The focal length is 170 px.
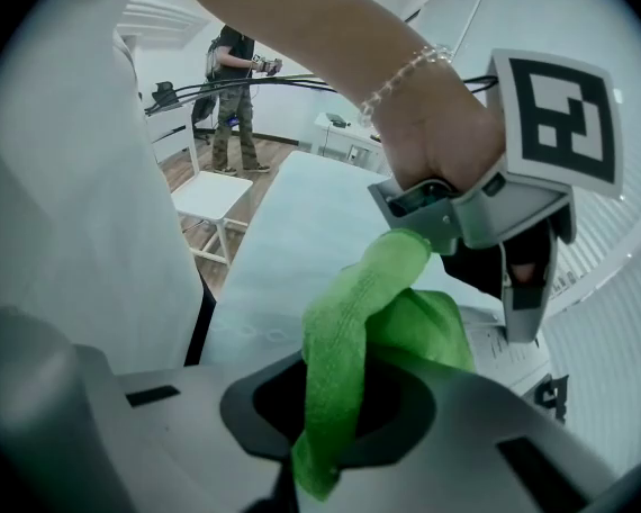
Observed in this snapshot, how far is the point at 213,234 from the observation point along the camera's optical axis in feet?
3.959

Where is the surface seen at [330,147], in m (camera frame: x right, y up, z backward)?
(0.065, 0.818, -1.153)

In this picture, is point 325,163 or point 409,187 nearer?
point 409,187

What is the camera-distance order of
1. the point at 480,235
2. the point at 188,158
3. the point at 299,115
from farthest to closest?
1. the point at 299,115
2. the point at 188,158
3. the point at 480,235

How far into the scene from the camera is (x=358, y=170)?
1.448 feet

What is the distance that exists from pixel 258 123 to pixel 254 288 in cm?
333.8

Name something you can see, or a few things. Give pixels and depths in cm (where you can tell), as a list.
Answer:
- white stool (209, 199): 79.6 cm
- standing person (236, 93)
- cloth (352, 329)

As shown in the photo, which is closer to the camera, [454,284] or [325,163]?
[454,284]

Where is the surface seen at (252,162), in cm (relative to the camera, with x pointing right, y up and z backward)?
(-84.3, 114.6, -186.9)

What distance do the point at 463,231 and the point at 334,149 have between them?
1345mm

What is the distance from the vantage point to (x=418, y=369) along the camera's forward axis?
5.9 centimetres

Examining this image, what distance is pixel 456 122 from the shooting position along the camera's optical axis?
53 mm

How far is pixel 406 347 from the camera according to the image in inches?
3.16

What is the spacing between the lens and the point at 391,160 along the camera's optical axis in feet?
0.337

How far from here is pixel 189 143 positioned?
0.742m

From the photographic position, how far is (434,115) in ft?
0.195

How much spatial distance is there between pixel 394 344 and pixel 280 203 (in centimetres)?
24.9

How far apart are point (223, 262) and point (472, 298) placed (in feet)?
3.990
